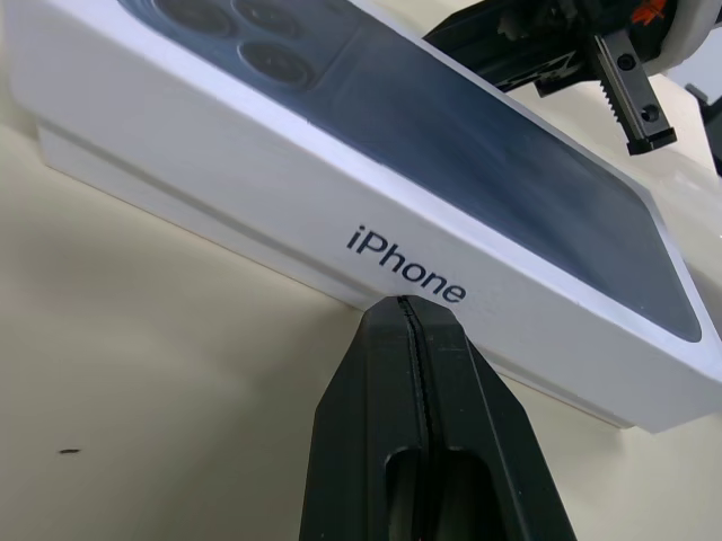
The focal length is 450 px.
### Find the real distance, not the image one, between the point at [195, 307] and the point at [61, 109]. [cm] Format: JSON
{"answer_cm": 4.4}

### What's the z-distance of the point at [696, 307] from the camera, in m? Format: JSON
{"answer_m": 0.123}

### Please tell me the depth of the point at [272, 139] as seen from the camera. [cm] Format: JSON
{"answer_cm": 7.7}

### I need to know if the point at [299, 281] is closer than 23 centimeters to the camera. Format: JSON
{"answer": true}

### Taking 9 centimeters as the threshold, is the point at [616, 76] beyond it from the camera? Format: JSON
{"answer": true}

